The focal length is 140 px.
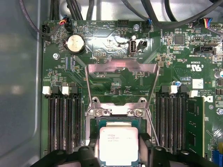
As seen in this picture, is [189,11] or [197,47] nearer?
[197,47]

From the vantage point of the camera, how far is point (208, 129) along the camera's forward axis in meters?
0.16

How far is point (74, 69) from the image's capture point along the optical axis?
0.16 metres

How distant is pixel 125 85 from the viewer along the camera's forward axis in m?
0.16

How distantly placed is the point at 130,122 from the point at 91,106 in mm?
48

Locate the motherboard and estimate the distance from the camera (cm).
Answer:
(167, 52), 16.5 cm

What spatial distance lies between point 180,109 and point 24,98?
0.552 ft

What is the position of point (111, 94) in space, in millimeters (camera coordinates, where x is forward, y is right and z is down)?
(164, 0, 11)

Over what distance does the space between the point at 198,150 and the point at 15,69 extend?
0.19 meters

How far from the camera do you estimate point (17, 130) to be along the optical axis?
0.412 ft

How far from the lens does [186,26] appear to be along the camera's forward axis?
0.17 m

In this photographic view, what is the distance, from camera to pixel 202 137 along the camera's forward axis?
0.13 meters

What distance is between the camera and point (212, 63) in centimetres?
16.5

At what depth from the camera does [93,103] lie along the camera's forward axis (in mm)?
161

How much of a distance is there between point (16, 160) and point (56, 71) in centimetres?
9.6

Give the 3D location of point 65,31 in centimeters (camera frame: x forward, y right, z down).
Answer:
(16.5, -5.5, -6.5)

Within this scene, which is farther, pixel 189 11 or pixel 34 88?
pixel 189 11
